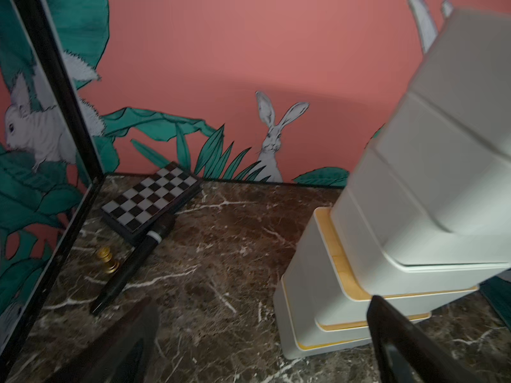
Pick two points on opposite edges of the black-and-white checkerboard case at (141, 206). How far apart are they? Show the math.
Real size ≈ 24.0 cm
Endpoints: (114, 229), (184, 170)
Size in the image = sqrt((184 - 114)^2 + (229 - 170)^2) = 92 px
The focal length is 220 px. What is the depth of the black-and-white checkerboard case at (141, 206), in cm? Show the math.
Distance from the camera = focal length * real size / size in the image = 220 * 24.0 / 92 = 57.4 cm
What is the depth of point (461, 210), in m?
0.16
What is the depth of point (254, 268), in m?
0.54
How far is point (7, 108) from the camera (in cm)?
38.4
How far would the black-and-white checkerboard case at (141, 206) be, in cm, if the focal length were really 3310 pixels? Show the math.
Distance from the camera = focal length * real size / size in the image = 3310 * 24.0 / 92 = 863.5 cm
